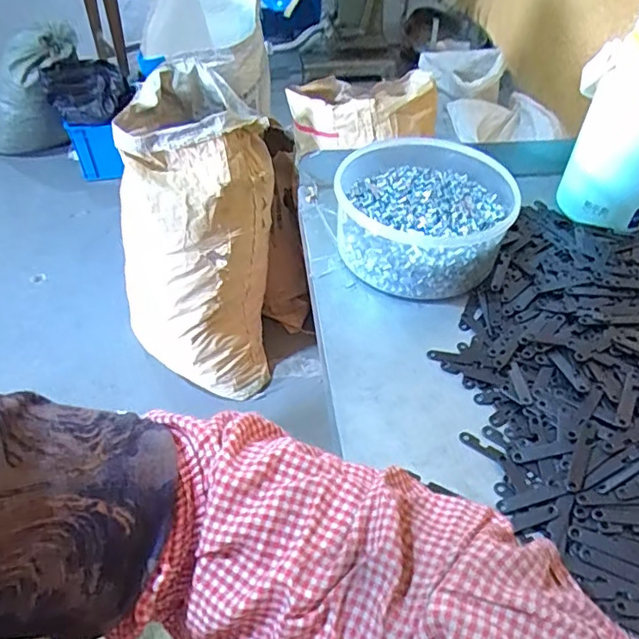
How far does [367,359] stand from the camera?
1.396 feet

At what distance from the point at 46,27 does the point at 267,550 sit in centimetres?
209.0

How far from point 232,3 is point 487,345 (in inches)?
65.15

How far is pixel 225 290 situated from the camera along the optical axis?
1.29 m

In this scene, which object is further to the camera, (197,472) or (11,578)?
(197,472)

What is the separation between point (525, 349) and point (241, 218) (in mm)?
882

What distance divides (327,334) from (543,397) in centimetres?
16.5

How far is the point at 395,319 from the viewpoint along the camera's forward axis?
1.517ft

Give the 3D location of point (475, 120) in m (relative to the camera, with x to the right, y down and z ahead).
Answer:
(0.551, -0.703, 2.024)

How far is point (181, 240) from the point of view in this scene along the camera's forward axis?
117.1 cm

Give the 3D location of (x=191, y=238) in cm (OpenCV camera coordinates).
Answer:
(-26.6, -16.7, 118.0)

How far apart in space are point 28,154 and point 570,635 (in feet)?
7.63

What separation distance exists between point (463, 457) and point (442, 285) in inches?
5.92

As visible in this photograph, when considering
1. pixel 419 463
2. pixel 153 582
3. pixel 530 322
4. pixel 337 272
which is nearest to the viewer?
pixel 153 582

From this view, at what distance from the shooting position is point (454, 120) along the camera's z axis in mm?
2049

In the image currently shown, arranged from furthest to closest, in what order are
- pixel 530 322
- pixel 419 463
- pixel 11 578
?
pixel 530 322 → pixel 419 463 → pixel 11 578

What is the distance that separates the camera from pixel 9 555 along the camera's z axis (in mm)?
210

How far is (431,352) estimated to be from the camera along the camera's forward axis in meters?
0.43

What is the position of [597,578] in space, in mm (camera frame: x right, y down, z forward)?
(154, 143, 311)

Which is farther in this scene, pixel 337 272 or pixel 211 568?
pixel 337 272

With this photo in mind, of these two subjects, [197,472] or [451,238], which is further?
[451,238]

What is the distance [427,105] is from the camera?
123.2 centimetres

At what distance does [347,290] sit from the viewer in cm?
48.2
